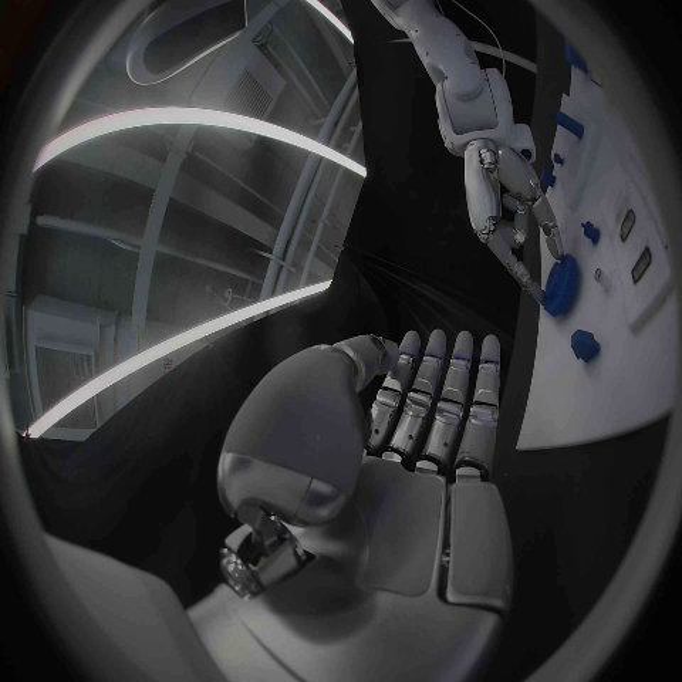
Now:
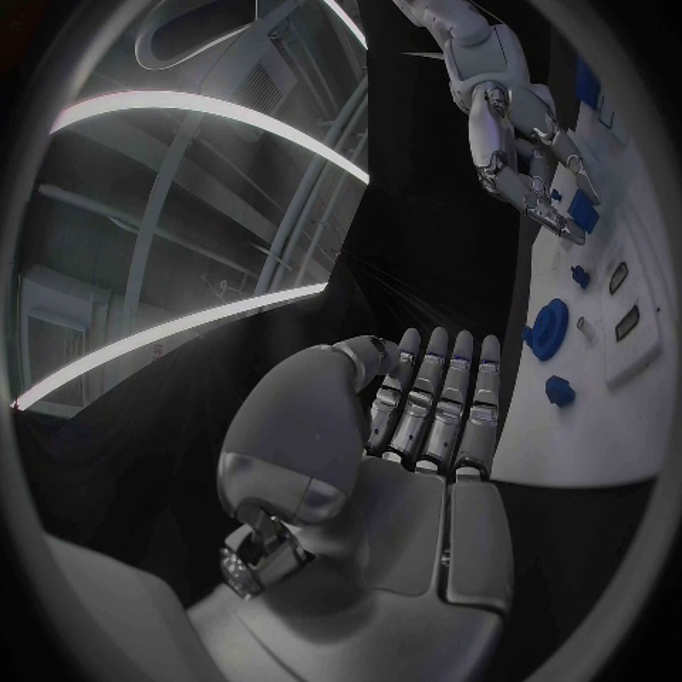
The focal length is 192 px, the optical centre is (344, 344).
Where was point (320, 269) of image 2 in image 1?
[323, 267]
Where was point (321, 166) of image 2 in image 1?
[317, 164]
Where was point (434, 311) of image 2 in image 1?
[442, 296]
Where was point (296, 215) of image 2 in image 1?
[295, 216]
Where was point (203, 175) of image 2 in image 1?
[200, 187]
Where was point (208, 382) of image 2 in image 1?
[220, 389]
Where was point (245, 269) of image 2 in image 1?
[248, 275]
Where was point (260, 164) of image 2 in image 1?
[256, 169]
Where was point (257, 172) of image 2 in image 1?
[254, 178]
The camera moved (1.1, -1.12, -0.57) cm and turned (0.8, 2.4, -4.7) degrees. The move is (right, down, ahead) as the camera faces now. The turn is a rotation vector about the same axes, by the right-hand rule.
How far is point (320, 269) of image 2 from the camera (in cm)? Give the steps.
Same point in image 1: (323, 267)
Lens distortion: too large to triangulate
Depth ≈ 318.3 cm
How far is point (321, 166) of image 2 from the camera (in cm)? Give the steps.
Same point in image 1: (317, 164)
Lens distortion: too large to triangulate
Depth ≈ 216.9 cm
